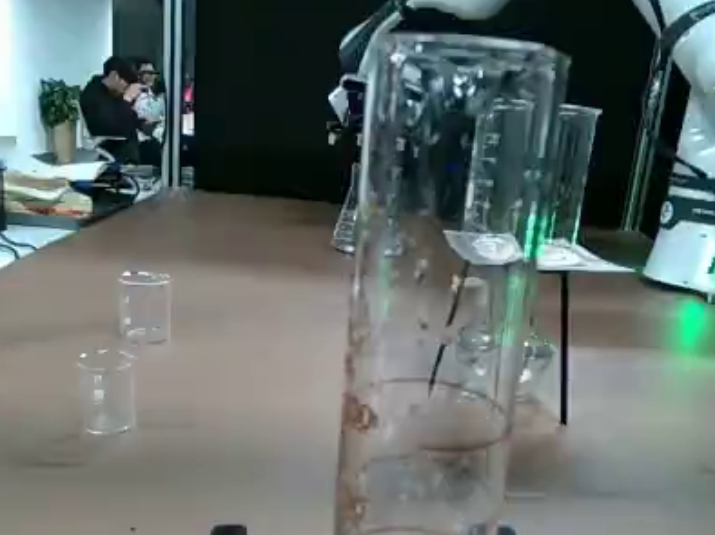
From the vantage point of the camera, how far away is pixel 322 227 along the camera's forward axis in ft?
4.550

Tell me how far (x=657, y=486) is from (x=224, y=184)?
141.9 cm

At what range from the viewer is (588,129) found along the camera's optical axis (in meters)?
0.543

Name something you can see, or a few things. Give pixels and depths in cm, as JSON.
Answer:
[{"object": "upright graduated cylinder", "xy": [432, 407], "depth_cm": 11.9}]

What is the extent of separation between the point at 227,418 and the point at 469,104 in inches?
17.72

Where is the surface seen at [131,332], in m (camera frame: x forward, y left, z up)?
(0.669, 0.210, -0.062)

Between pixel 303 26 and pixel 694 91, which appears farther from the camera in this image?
pixel 303 26

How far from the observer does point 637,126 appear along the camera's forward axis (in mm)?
1667

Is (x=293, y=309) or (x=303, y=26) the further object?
(x=303, y=26)

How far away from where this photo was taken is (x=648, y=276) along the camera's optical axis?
1150 millimetres

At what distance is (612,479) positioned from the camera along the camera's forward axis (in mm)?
470

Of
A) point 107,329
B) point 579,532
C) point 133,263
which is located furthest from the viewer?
point 133,263

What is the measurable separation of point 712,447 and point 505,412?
499 millimetres

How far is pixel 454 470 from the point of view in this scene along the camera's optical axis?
121 millimetres

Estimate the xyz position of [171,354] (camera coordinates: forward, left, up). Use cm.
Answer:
(64.7, 16.8, -8.0)

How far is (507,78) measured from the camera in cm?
10.6

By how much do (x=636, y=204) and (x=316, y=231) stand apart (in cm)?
84.8

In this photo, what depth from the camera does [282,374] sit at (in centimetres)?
61.7
